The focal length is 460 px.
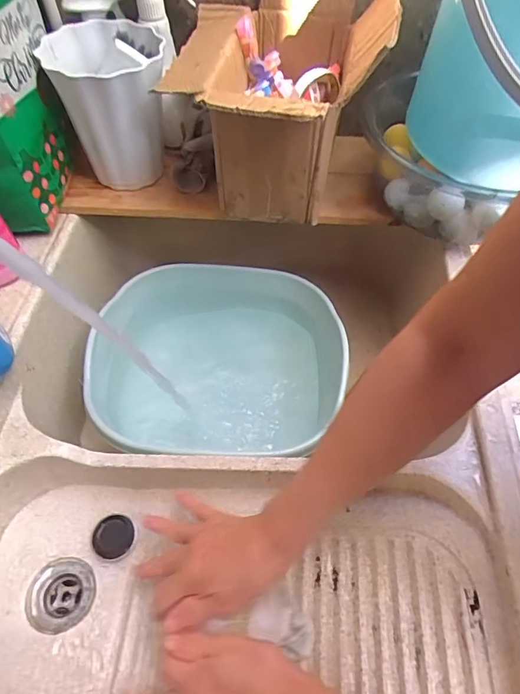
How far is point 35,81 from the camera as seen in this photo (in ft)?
1.711

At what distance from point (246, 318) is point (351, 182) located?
0.246 metres

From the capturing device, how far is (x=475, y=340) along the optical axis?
1.003ft

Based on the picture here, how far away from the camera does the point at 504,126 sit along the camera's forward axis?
442mm

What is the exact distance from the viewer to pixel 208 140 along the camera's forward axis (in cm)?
61.8

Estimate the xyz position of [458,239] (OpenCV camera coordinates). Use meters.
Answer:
(0.244, -0.131, 0.569)

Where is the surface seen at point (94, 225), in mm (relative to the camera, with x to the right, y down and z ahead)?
(-240, -176, 672)

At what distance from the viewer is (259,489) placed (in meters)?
0.483

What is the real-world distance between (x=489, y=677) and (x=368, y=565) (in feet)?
0.375

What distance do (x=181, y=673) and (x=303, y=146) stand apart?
49.2 cm

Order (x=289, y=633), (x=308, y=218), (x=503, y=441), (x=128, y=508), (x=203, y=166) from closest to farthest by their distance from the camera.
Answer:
(x=289, y=633)
(x=503, y=441)
(x=128, y=508)
(x=308, y=218)
(x=203, y=166)

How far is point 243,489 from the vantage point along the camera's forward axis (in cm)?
48.8

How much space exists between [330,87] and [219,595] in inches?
22.07

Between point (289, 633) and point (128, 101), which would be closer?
point (289, 633)

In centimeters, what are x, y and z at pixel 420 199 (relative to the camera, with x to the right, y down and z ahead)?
(19.2, -17.6, 55.3)

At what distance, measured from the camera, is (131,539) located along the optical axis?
0.484 m

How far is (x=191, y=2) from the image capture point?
1.977ft

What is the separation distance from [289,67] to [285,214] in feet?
0.784

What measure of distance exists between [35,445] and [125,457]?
0.091 meters

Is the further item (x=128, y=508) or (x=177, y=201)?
(x=177, y=201)

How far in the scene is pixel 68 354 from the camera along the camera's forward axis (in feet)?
2.011

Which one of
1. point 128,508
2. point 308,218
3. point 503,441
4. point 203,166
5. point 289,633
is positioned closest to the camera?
point 289,633
